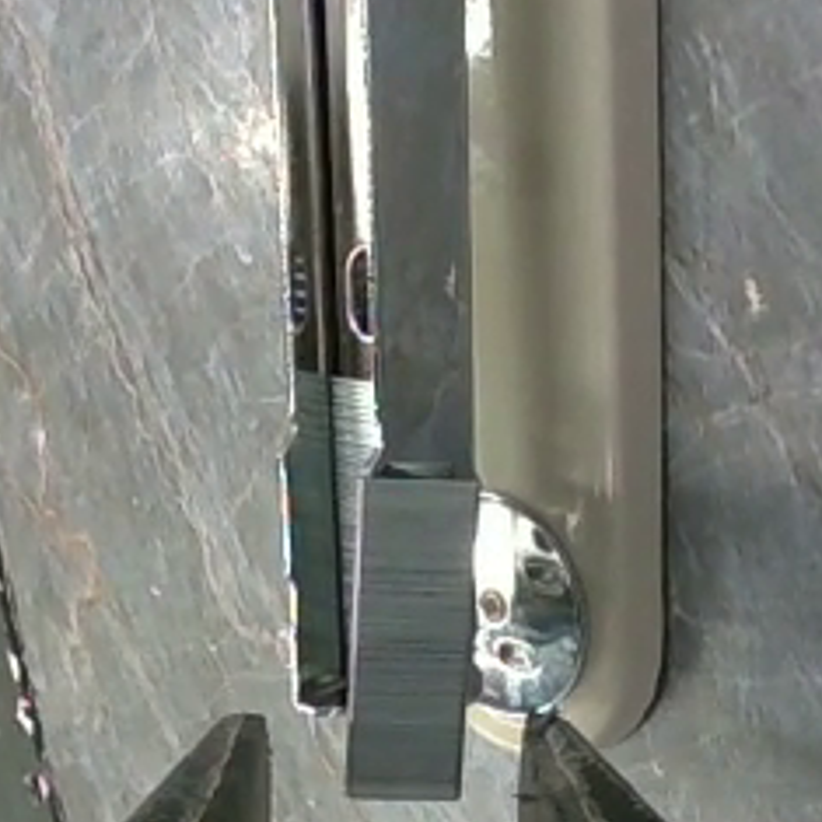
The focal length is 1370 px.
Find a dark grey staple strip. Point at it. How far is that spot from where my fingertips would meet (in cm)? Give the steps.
Where the fingertips would meet: at (389, 750), depth ~ 14.9 cm
Dark grey staple strip: at (411, 634), depth ~ 14.5 cm
Ahead = object depth - fingertip depth = 14.5 - 14.9 = -0.4 cm
Right of the fingertips ~ 0.2 cm
Down from the fingertips ~ -1.3 cm
Total distance = sqrt(ahead**2 + right**2 + down**2) = sqrt((-0.4)**2 + 0.2**2 + (-1.3)**2) = 1.4 cm
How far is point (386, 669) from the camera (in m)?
0.145
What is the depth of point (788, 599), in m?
0.147
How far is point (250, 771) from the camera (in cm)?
14.0
